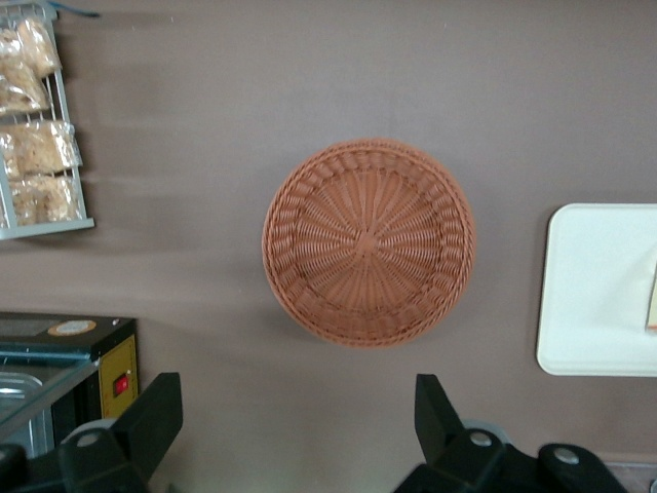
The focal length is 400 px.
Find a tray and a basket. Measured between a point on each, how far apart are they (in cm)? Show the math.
Tray: pixel (601, 261), depth ≈ 59.4 cm
Basket: pixel (368, 235), depth ≈ 59.0 cm
Difference across the image ≈ 35.3 cm
Depth difference = 59.4 - 59.0 = 0.4 cm
Straight-line distance = sqrt(difference across the image^2 + depth difference^2) = sqrt(35.3^2 + 0.4^2) = 35.3 cm
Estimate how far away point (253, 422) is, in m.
0.661
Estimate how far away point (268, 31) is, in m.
0.562
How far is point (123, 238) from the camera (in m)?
0.618
